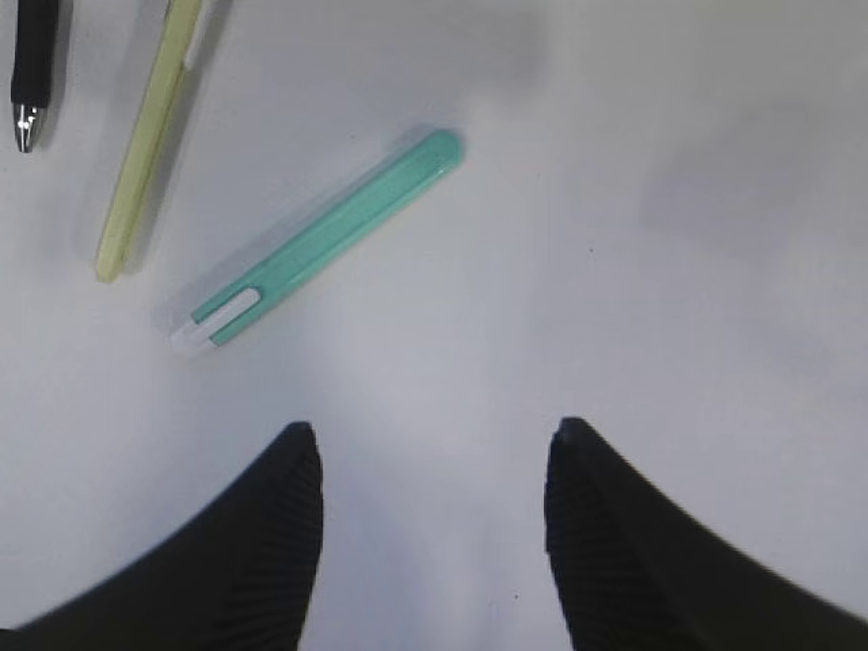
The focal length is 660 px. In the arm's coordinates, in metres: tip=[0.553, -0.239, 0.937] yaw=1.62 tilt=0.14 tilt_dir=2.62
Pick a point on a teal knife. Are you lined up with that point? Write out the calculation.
Teal knife: at (319, 244)
Where the gripper would land: (395, 252)
Error right in the picture: about -0.028 m
Error up in the picture: about 0.005 m
Picture right, in the arm's axes = (cos(yaw), sin(yaw)) = (cos(1.62), sin(1.62)) = (-0.049, 0.999)
Picture up, in the arm's axes = (-sin(yaw), cos(yaw)) = (-0.999, -0.049)
Move = error right * picture right + error up * picture up = -0.028 * (-0.049, 0.999) + 0.005 * (-0.999, -0.049) = (-0.004, -0.028) m
New position = tip + move = (0.553, -0.239) + (-0.004, -0.028) = (0.549, -0.267) m
Distance to move = sqrt((-0.004)^2 + (-0.028)^2) = 0.028 m
Lined up (within 0.02 m)? 0.028 >= 0.02, so no
